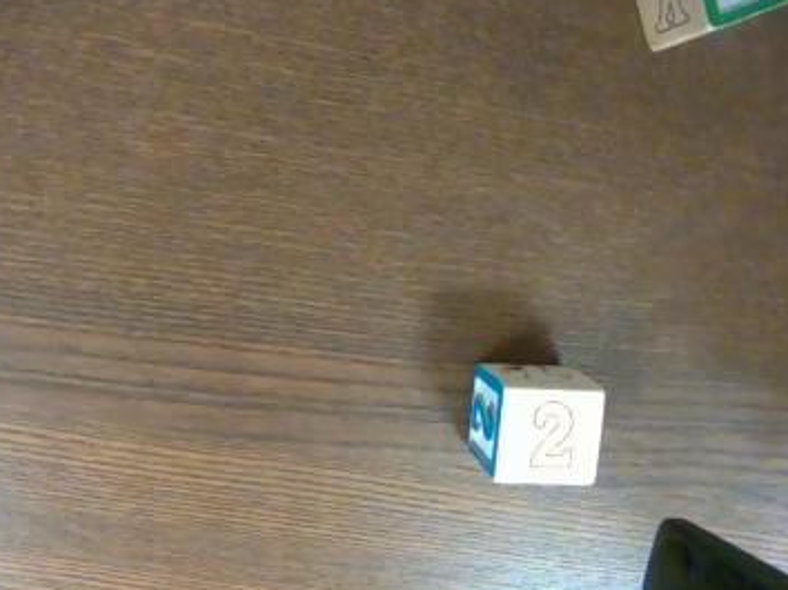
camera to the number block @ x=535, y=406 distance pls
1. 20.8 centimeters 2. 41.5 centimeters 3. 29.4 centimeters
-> 1. 20.8 centimeters
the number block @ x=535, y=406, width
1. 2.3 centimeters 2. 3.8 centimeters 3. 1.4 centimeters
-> 2. 3.8 centimeters
